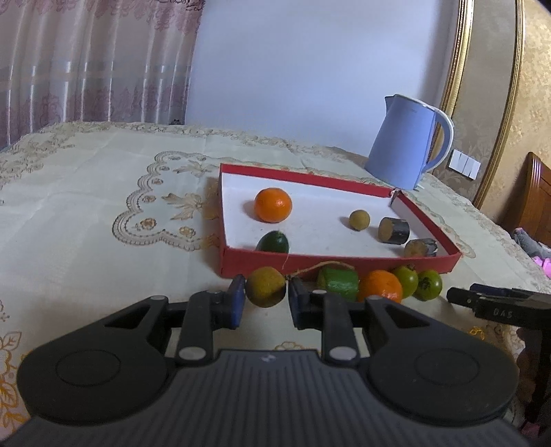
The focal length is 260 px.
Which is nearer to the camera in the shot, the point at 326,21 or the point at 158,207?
the point at 158,207

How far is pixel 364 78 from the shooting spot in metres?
0.988

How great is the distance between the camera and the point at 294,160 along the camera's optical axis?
1.777ft

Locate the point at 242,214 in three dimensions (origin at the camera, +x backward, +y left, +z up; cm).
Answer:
(-30.4, 3.1, 0.5)

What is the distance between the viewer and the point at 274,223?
302 mm

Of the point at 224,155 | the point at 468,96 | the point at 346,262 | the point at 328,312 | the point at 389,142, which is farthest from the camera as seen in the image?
the point at 468,96

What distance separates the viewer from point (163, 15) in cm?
81.9

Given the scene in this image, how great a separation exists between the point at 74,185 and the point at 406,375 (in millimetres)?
383

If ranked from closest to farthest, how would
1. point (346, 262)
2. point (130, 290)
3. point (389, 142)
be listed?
point (130, 290)
point (346, 262)
point (389, 142)

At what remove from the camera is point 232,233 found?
0.883 feet

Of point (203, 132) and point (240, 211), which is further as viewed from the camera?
point (203, 132)

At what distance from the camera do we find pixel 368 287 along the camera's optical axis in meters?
0.199

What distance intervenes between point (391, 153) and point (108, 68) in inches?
38.19

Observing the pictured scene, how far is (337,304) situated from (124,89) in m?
1.060

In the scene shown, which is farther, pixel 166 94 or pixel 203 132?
pixel 166 94

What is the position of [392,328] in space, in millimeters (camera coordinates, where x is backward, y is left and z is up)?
(-68, -38, -34)

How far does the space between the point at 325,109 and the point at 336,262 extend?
1.074 meters

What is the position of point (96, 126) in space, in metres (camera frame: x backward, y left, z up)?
(-0.507, 0.429, 0.232)

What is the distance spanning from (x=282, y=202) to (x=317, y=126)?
994mm

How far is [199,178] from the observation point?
1.206 feet

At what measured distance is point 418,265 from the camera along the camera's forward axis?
24.9 centimetres

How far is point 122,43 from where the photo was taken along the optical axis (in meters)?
0.669

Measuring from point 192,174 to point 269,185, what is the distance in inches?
4.68
